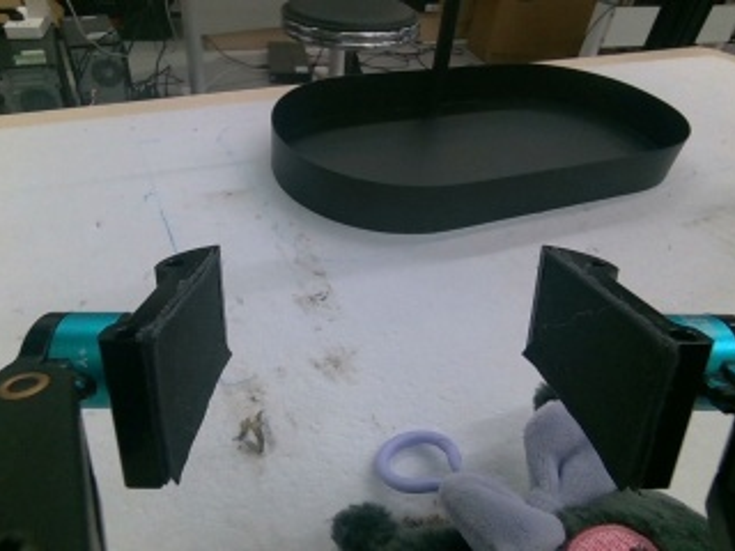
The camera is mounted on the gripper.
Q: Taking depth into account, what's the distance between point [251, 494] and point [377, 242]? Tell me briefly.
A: In the real scene, point [251, 494] and point [377, 242] are separated by 14.7cm, point to point.
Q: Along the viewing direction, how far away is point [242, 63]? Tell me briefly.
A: Point [242, 63] has a depth from the camera of 224.7cm.
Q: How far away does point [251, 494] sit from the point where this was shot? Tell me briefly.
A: The range from the camera to point [251, 494] is 15.9cm.
